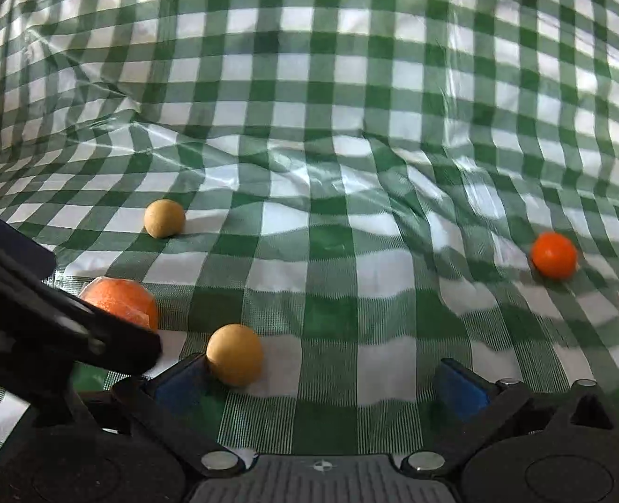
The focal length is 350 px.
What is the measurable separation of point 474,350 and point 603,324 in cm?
11.7

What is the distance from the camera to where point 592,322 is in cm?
17.0

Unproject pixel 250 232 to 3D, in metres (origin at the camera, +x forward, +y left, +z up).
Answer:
(0.225, 0.038, 0.013)

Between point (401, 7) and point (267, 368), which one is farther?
point (401, 7)

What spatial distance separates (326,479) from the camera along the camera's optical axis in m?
0.051

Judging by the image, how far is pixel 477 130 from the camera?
33.2cm

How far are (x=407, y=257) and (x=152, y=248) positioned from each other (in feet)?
0.517

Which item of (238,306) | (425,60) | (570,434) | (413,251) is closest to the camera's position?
(570,434)

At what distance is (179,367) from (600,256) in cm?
34.1

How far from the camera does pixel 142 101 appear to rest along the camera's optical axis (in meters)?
0.327

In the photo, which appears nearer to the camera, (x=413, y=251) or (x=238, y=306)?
(x=238, y=306)

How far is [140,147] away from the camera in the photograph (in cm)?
30.5

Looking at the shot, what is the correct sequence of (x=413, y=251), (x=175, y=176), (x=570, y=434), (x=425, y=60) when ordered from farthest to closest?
(x=425, y=60) → (x=175, y=176) → (x=413, y=251) → (x=570, y=434)

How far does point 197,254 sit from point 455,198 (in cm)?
19.7

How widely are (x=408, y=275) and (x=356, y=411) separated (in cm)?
8.1

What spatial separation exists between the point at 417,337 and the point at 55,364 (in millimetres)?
147

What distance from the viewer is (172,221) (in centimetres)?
21.7

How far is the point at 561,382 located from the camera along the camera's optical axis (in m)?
0.132

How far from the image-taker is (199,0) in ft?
1.014

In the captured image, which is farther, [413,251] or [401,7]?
[401,7]

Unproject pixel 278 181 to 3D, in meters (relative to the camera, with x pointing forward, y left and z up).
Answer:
(0.275, 0.025, 0.056)

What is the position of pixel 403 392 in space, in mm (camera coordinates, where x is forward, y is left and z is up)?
(138, -40, -60)

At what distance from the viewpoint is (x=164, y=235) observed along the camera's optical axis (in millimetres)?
216
